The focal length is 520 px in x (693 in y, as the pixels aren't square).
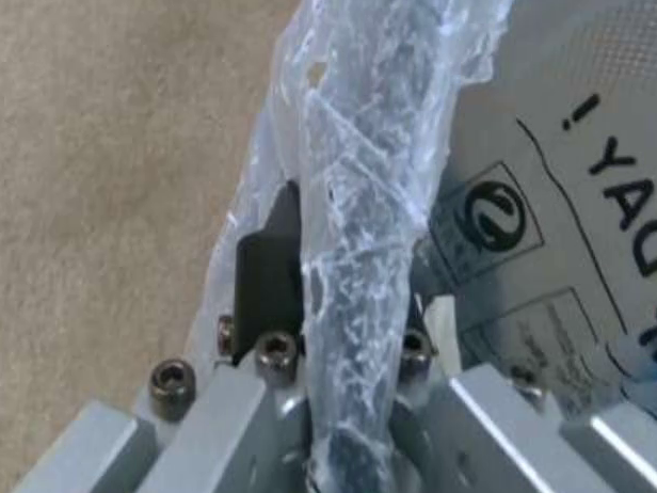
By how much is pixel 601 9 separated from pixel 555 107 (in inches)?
1.30

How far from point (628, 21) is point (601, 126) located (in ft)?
0.107

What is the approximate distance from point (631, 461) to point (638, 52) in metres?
0.155

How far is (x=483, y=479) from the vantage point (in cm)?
9.1

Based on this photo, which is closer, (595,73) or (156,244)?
(595,73)

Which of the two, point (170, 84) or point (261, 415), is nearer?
point (261, 415)

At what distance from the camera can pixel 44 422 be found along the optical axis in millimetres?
372

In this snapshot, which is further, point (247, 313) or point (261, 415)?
point (247, 313)

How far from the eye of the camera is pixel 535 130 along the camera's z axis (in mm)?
227

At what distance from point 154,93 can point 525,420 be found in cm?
40.6

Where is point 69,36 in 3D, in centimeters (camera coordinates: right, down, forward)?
(-22.8, -13.9, 42.7)

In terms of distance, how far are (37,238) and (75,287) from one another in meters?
0.044

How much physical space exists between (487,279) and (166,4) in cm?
34.0

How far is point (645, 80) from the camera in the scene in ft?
0.678

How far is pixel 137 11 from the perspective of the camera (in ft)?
1.454

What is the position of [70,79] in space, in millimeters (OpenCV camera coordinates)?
(-223, -109, 421)

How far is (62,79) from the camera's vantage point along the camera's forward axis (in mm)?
419

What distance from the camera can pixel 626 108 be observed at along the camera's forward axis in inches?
8.42

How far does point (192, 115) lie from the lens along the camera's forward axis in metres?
0.434

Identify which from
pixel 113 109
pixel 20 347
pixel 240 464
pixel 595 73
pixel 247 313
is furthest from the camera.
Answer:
pixel 113 109

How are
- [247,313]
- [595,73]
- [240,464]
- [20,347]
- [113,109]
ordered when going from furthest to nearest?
[113,109]
[20,347]
[595,73]
[247,313]
[240,464]

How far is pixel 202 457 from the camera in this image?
0.081 meters

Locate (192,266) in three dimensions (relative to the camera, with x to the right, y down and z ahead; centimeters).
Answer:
(-11.1, 1.2, 41.2)
